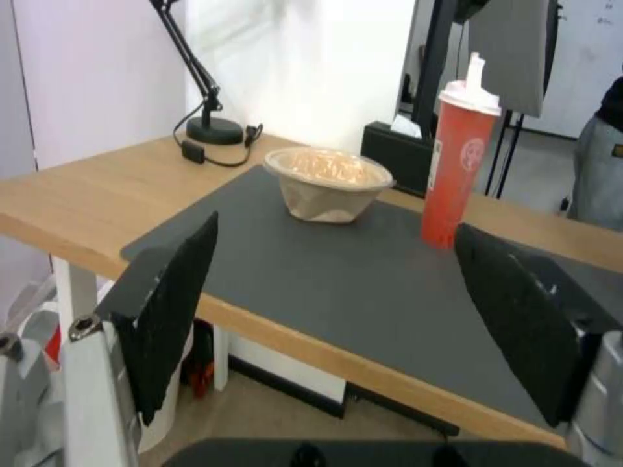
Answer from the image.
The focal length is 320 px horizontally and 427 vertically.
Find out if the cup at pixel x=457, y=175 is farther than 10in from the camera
Yep.
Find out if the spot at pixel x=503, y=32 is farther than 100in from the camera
Nope.
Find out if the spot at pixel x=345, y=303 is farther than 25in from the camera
Nope.
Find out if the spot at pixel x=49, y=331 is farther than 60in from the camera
Nope.
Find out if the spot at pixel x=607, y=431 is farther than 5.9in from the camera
Nope.
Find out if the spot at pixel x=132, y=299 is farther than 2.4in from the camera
Yep.
